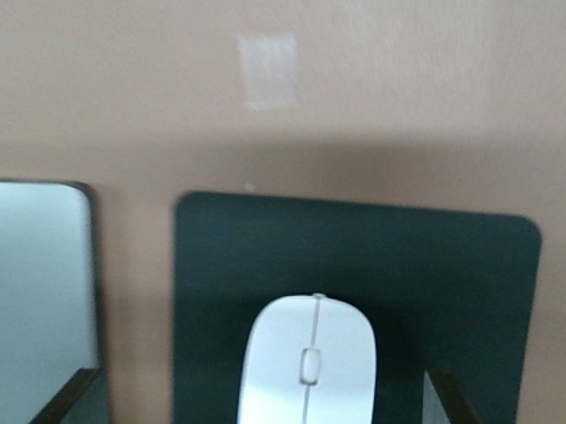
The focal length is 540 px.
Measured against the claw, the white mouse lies right.
